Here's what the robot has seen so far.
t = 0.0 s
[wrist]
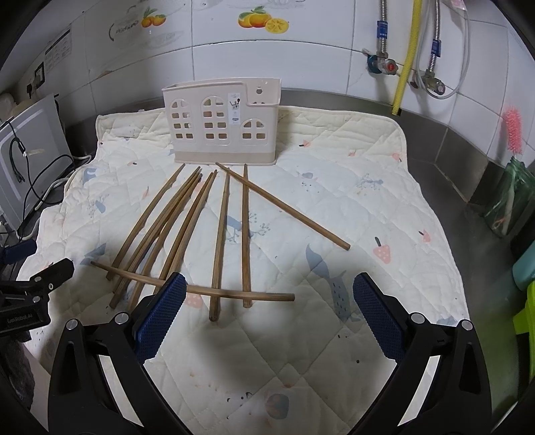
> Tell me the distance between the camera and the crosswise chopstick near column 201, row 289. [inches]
7.0 inches or so.
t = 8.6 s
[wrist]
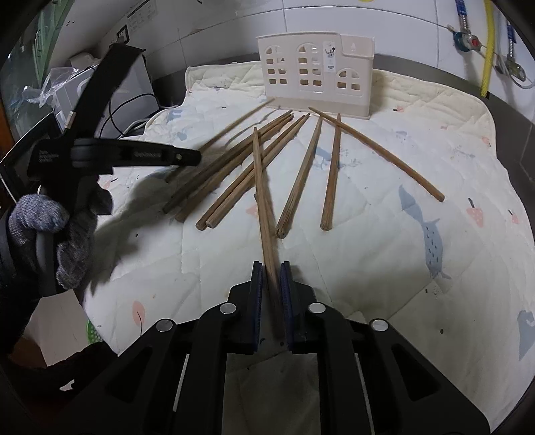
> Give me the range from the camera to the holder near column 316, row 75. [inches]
Maybe 10.3 inches.
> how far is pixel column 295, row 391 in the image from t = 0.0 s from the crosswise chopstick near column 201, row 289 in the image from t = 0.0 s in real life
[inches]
Around 4.9 inches.
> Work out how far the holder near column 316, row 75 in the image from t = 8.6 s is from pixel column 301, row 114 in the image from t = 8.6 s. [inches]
Close to 2.8 inches.
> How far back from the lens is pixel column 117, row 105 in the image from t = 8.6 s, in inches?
15.4 inches or so.
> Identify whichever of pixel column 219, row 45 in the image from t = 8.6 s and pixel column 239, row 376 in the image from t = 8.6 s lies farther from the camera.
Pixel column 219, row 45 in the image from t = 8.6 s is further.
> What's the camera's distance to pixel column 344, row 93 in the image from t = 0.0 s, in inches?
Approximately 14.4 inches.
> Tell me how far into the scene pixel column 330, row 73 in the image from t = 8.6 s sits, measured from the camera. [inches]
I'd say 9.9 inches.
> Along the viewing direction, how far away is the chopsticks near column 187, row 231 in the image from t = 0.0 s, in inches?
I'd say 8.9 inches.
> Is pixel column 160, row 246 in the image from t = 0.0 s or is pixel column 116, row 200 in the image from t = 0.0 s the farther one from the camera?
Pixel column 116, row 200 in the image from t = 0.0 s is further away.
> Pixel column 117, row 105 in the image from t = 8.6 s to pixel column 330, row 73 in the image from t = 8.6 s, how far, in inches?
It comes to 21.1 inches.
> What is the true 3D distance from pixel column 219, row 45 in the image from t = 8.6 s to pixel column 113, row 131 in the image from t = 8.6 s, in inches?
Straight line: 14.6 inches.
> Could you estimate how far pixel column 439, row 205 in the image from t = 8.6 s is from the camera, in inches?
5.5 inches.
